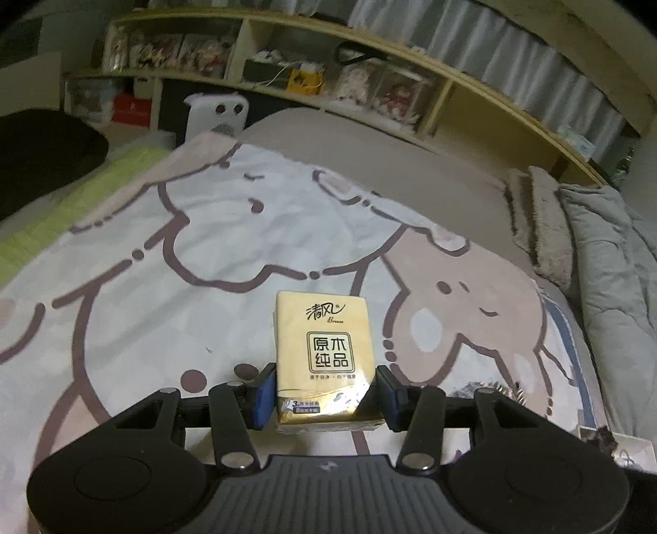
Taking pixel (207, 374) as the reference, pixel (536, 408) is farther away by 8.9 cm.
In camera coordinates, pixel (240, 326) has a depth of 26.0 cm.
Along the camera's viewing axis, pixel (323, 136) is 68.2 cm out.
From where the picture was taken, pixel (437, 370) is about 30.4 cm away.
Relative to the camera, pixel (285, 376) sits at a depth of 13.2 cm.
